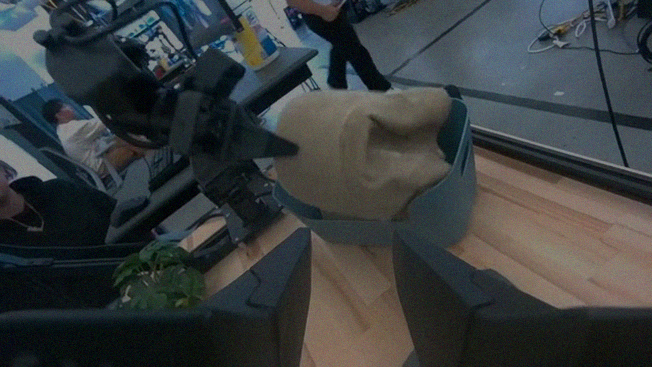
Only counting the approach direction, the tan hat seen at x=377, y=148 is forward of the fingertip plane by 268 millimeters.
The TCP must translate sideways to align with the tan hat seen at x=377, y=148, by 50 millimeters to the right.
